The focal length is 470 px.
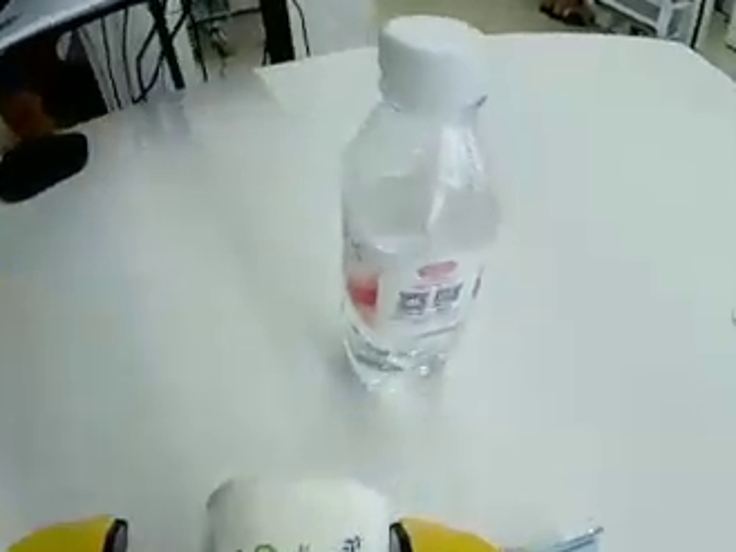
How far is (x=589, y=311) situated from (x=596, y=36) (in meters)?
0.581

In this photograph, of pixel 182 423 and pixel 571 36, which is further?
pixel 571 36

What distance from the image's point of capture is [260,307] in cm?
27.2

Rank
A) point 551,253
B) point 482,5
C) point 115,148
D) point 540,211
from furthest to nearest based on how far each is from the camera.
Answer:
1. point 482,5
2. point 115,148
3. point 540,211
4. point 551,253

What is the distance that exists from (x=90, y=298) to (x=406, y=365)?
0.685 feet

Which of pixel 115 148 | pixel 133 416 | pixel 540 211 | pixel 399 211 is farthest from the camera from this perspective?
pixel 115 148

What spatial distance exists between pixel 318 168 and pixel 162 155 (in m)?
0.140

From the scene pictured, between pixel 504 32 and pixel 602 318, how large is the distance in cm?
284.8

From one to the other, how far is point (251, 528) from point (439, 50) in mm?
155

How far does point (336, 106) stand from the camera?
42.1cm

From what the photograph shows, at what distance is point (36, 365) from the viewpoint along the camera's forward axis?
235mm

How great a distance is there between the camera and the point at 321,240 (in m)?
0.309

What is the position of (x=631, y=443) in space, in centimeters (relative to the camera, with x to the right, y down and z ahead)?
(15.6, 8.7, 22.7)

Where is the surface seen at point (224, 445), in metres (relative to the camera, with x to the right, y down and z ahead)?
(-0.069, 0.085, 0.216)

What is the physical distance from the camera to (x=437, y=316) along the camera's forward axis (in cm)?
18.1

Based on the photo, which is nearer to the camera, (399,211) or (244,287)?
(399,211)

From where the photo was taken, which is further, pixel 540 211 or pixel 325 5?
pixel 325 5

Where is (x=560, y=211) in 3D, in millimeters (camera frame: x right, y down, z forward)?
(150, -51, 341)

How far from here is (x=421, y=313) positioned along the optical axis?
17.7cm

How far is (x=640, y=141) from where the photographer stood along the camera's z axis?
0.425 m

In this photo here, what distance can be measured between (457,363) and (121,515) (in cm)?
19.4

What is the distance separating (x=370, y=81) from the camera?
0.455 metres

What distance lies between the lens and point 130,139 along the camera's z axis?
39.1 cm
